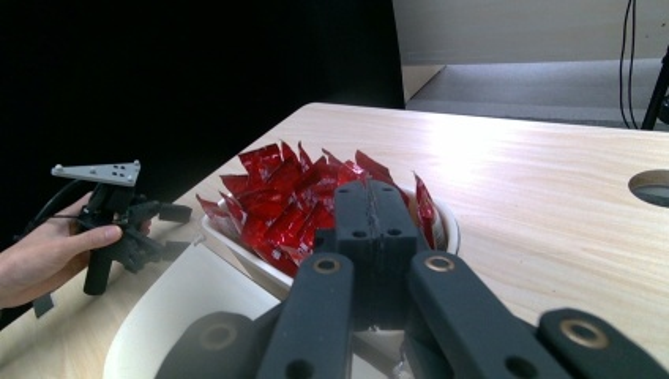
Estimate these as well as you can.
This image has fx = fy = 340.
[INFO] the surface at column 642, row 109 depth estimate: 1.23m
[INFO] less depth (the surface at column 251, row 123 vs the surface at column 436, row 54): the surface at column 251, row 123
[INFO] farther target (the red sachets at column 284, row 196, the surface at column 60, row 267): the surface at column 60, row 267
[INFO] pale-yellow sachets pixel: pale-yellow sachets not visible
